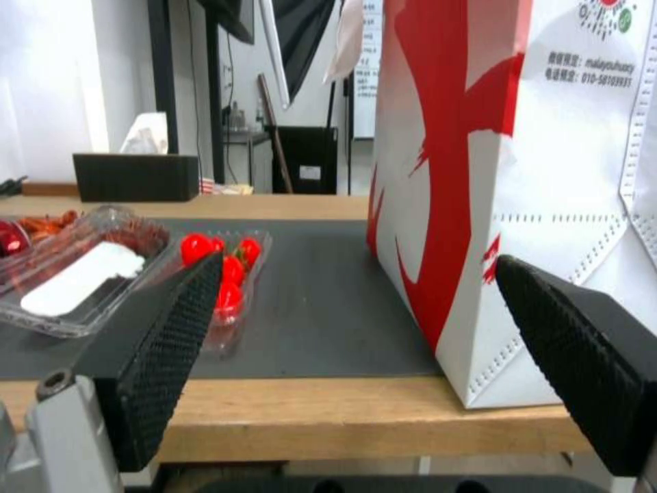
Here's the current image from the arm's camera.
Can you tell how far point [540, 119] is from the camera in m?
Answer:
0.168 m
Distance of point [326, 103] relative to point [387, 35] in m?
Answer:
2.448 m
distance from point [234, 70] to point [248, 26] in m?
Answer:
1.247 m
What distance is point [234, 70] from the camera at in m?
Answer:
2.603 m
